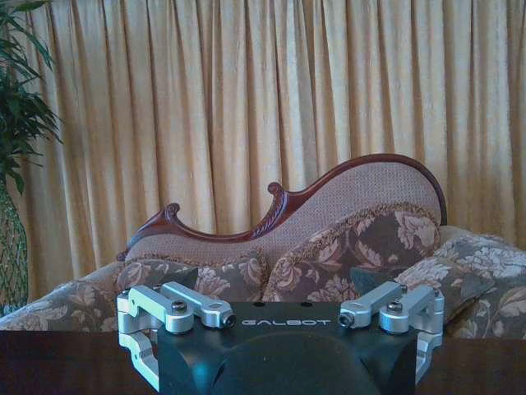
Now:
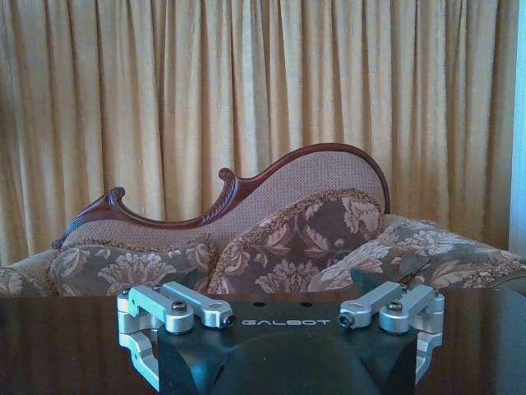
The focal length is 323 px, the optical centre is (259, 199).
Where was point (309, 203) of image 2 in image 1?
[360, 218]
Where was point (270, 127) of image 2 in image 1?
[317, 137]
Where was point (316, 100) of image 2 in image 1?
[363, 107]
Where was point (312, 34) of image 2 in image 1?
[358, 41]
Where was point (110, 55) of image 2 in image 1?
[162, 76]
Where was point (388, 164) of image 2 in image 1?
[443, 171]
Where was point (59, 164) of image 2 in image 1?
[119, 180]
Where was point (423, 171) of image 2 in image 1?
[483, 176]
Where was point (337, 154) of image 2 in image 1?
[388, 165]
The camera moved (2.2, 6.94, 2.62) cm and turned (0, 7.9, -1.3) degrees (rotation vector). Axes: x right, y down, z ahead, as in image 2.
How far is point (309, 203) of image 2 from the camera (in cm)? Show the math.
In image 1: (360, 218)
Lens distortion: small
Without the rotation = (360, 218) rotated by (0, -7.9, 1.3) degrees = (312, 219)
Parallax in y = 219 - 203 = 16 px
Pixels from centre = 219 - 199 = 20 px
Depth = (focal length · move down - pixels from centre · move ahead) / parallax = (323 · 6.94 - 20 · 2.62) / 16 = (2241.62 - 52.4) / 16 = 2189.22 / 16 = 136.8 cm
